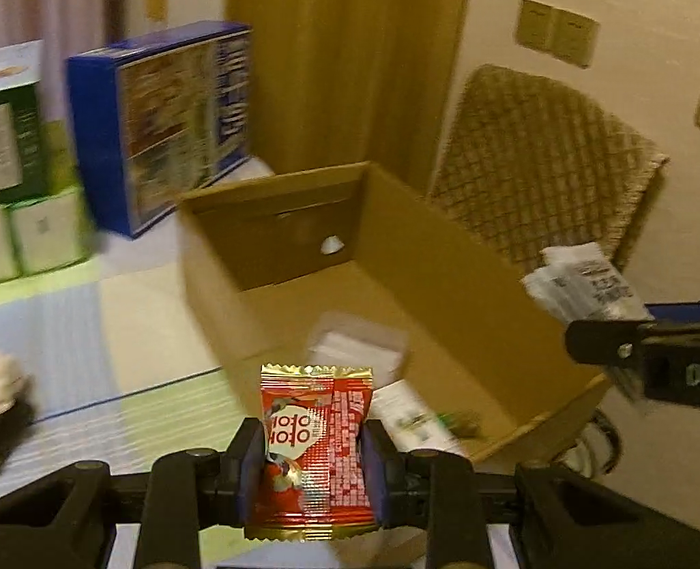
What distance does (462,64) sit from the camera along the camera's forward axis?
975 millimetres

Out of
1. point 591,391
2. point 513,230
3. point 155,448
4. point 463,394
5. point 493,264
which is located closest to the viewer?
point 591,391

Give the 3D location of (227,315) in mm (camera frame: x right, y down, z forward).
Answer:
(-90, 22, 369)

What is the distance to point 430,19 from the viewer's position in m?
0.892

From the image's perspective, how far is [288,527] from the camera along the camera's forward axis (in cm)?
13.5

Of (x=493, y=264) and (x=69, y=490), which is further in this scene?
(x=493, y=264)

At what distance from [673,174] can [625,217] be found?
4.58 inches

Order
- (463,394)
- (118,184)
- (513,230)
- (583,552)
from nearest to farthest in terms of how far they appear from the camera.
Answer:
(583,552) → (463,394) → (118,184) → (513,230)

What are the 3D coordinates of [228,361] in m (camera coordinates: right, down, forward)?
(-0.099, 0.062, 0.407)

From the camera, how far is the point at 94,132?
1.694 ft

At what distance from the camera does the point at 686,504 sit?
2.409 feet

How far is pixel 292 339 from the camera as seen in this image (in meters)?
0.492

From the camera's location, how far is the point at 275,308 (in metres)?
0.523

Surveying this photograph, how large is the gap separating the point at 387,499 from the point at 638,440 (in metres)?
0.929

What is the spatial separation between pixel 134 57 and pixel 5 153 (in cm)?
17.2

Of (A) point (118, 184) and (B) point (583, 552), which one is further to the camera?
(A) point (118, 184)

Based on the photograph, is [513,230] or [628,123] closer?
[628,123]

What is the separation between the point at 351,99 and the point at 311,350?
0.587m

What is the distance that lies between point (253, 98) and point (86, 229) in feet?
1.255

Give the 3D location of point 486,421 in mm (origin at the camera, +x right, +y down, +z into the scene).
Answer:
(125, 122, 439)

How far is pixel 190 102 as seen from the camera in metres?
0.604

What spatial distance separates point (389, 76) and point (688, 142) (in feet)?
1.817

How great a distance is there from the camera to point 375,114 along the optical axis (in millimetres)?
956
